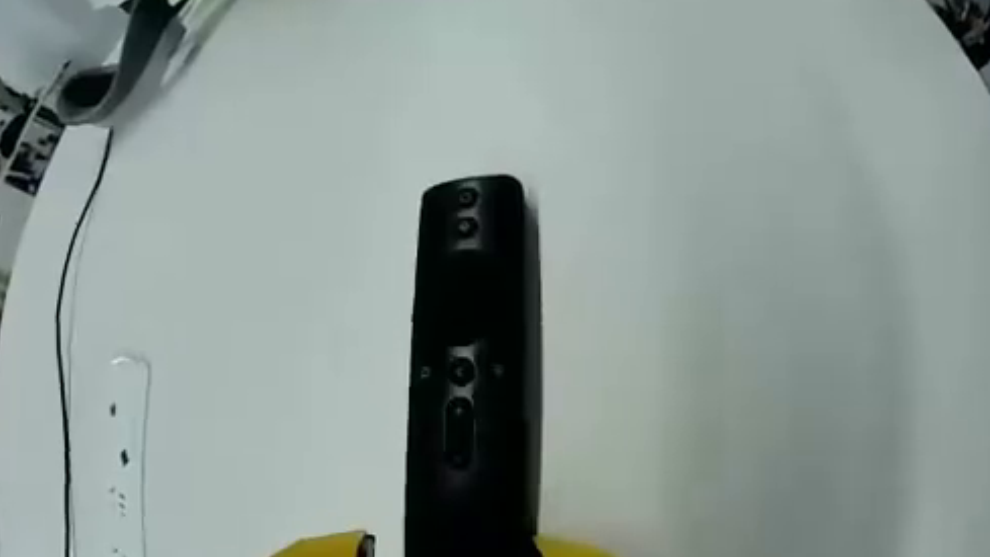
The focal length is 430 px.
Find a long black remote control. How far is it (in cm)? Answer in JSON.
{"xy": [466, 426], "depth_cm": 12.3}
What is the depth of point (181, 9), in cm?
35.7
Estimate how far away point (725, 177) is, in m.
0.128
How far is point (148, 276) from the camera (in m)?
0.217
